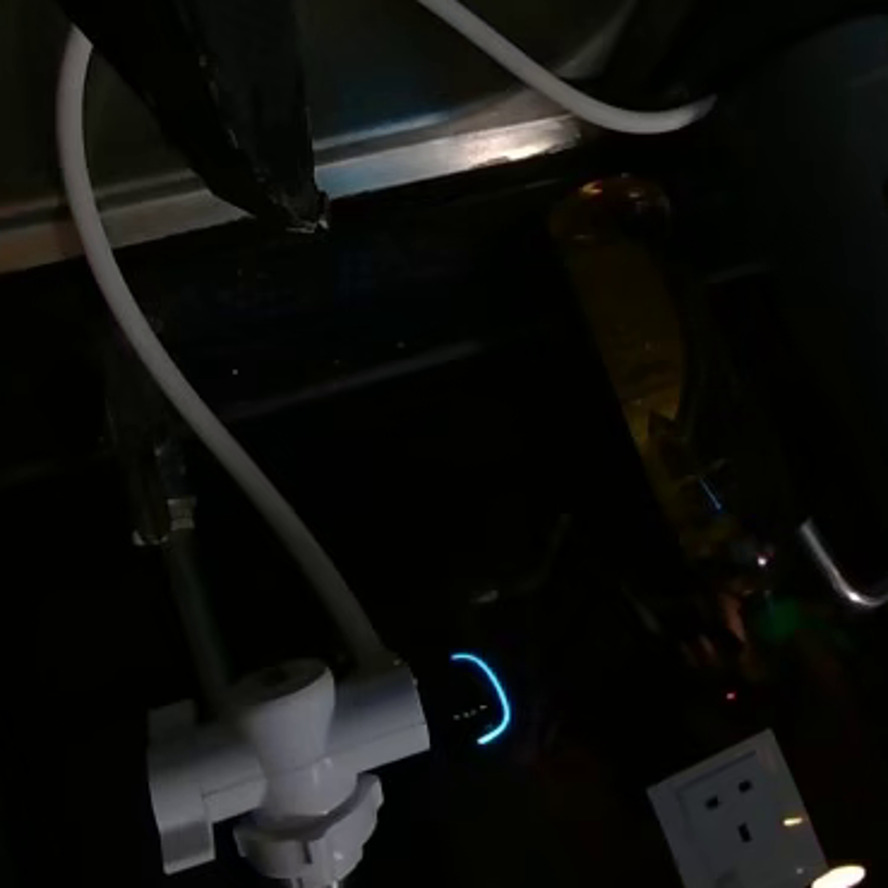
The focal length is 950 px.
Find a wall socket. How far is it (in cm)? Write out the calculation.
Location: (735, 824)
Opposite edges: (672, 855), (802, 804)
Size in pixels = √((802 - 672)² + (855 - 804)²) = 140 px
Actual size ≈ 7.8 cm
Distance from the camera = focal length × actual size / size in pixels = 950 × 7.8 / 140 = 52.9 cm
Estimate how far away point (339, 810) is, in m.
0.286
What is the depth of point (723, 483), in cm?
51.5
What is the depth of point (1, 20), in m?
0.437
